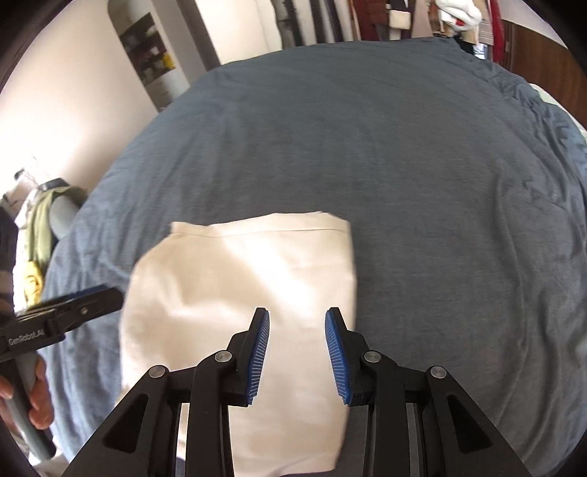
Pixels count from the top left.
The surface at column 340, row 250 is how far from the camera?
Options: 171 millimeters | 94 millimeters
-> 171 millimeters
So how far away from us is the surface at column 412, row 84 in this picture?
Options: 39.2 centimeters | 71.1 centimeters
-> 39.2 centimeters
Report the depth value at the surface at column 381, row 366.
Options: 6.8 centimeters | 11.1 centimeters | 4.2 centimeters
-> 6.8 centimeters
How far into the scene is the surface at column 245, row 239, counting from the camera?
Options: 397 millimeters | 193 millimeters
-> 193 millimeters
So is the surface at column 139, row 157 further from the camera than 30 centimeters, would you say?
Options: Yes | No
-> Yes
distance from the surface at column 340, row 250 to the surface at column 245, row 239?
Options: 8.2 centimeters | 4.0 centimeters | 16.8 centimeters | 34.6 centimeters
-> 8.2 centimeters
